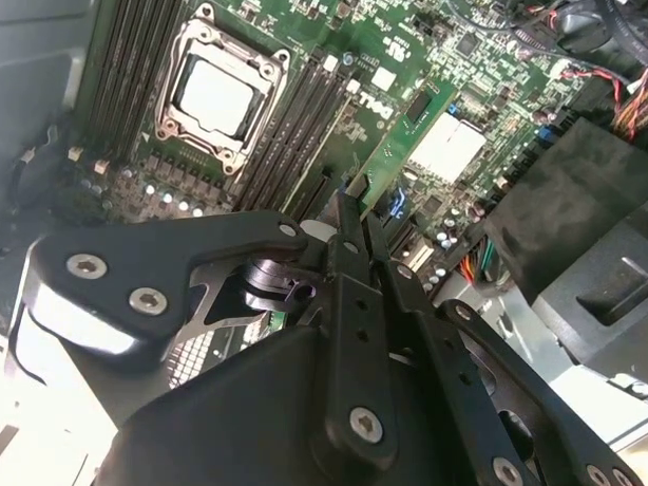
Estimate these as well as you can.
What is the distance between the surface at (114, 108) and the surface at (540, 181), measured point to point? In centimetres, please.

30.4 centimetres

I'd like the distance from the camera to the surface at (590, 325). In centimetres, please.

21.4 centimetres

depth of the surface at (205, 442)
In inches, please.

2.3 inches

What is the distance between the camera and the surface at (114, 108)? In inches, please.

12.0 inches

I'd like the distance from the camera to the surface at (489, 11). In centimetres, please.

26.3 centimetres

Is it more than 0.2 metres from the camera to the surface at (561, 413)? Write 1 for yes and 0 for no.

0

